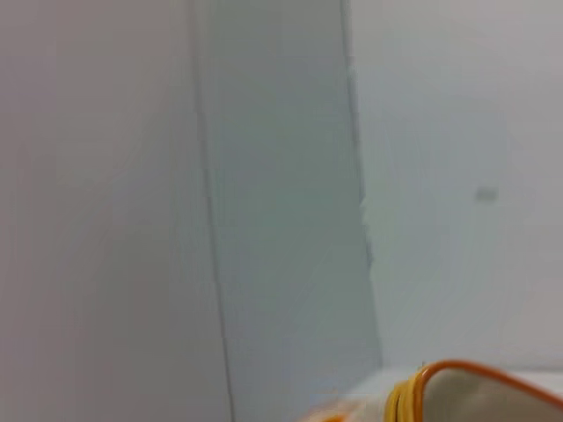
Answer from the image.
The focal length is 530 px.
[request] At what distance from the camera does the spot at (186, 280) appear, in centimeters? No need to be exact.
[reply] Along the camera's viewing axis, the spot at (186, 280) is 56 centimeters out.
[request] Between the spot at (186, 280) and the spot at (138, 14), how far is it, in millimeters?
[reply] The direct distance between the spot at (138, 14) and the spot at (186, 280) works out to 278 millimeters.
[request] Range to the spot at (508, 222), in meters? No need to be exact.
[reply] The spot at (508, 222) appears at a camera distance of 0.82 meters.
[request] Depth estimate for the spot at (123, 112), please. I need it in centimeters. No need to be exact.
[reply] The spot at (123, 112) is at a depth of 52 centimeters.
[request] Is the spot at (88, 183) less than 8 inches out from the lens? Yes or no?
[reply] no
